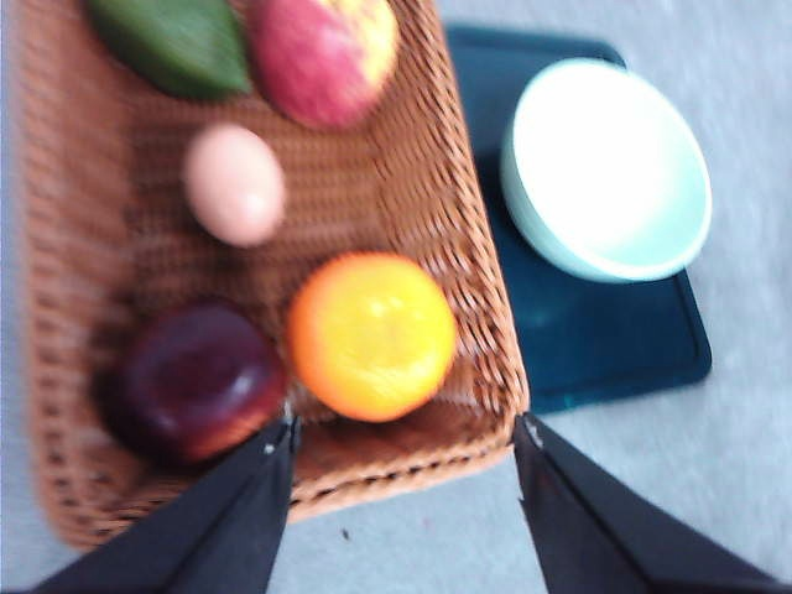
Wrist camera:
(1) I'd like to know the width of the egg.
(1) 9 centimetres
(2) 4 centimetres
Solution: 2
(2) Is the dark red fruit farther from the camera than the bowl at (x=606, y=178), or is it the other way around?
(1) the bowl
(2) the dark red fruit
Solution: 1
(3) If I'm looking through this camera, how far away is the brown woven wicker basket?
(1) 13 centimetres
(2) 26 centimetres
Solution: 2
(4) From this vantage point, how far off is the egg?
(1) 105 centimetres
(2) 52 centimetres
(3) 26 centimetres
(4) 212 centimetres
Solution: 3
